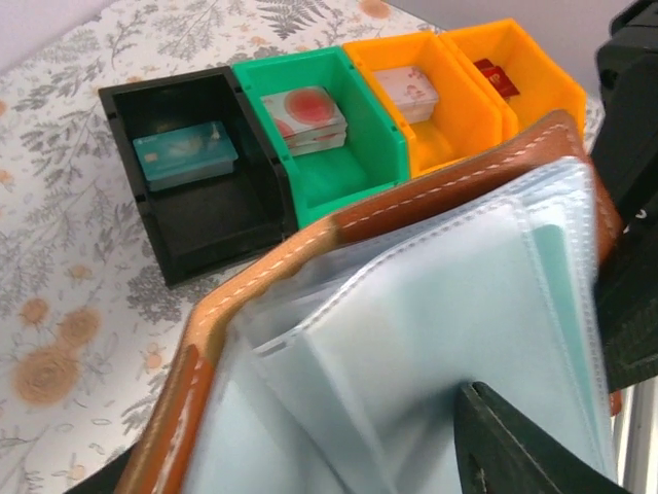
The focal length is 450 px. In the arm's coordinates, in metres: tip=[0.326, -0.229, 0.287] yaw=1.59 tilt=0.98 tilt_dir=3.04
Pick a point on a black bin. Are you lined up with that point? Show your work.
Black bin: at (211, 221)
Where the gripper would land if it went straight down: (349, 406)
Gap right in the image ≈ -0.085 m
Gap up in the image ≈ 0.220 m
Image right, in the arm's axes = (cos(yaw), sin(yaw)) = (cos(1.59), sin(1.59)) = (-0.019, 1.000)
Image up, in the arm's axes = (-sin(yaw), cos(yaw)) = (-1.000, -0.019)
Move = gap right * image right + gap up * image up = -0.085 * (-0.019, 1.000) + 0.220 * (-1.000, -0.019) = (-0.218, -0.089) m
New position = tip + move = (0.326, -0.229) + (-0.218, -0.089) = (0.108, -0.318) m
Distance to move = sqrt((-0.218)^2 + (-0.089)^2) = 0.235 m
Lined up (within 0.02 m)? 0.235 >= 0.02, so no
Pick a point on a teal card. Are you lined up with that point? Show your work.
Teal card: at (184, 152)
Where the gripper would land if it went straight down: (349, 406)
Gap right in the image ≈ -0.118 m
Gap up in the image ≈ 0.283 m
Image right, in the arm's axes = (cos(yaw), sin(yaw)) = (cos(1.59), sin(1.59)) = (-0.019, 1.000)
Image up, in the arm's axes = (-sin(yaw), cos(yaw)) = (-1.000, -0.019)
Move = gap right * image right + gap up * image up = -0.118 * (-0.019, 1.000) + 0.283 * (-1.000, -0.019) = (-0.281, -0.123) m
New position = tip + move = (0.326, -0.229) + (-0.281, -0.123) = (0.045, -0.352) m
Distance to move = sqrt((-0.281)^2 + (-0.123)^2) = 0.307 m
Lined up (within 0.02 m)? 0.307 >= 0.02, so no
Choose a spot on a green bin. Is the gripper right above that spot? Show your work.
Green bin: at (356, 170)
Where the gripper would land if it went straight down: (349, 406)
Gap right in the image ≈ 0.059 m
Gap up in the image ≈ 0.301 m
Image right, in the arm's axes = (cos(yaw), sin(yaw)) = (cos(1.59), sin(1.59)) = (-0.019, 1.000)
Image up, in the arm's axes = (-sin(yaw), cos(yaw)) = (-1.000, -0.019)
Move = gap right * image right + gap up * image up = 0.059 * (-0.019, 1.000) + 0.301 * (-1.000, -0.019) = (-0.302, 0.053) m
New position = tip + move = (0.326, -0.229) + (-0.302, 0.053) = (0.024, -0.176) m
Distance to move = sqrt((-0.302)^2 + 0.053^2) = 0.307 m
Lined up (within 0.02 m)? 0.307 >= 0.02, so no
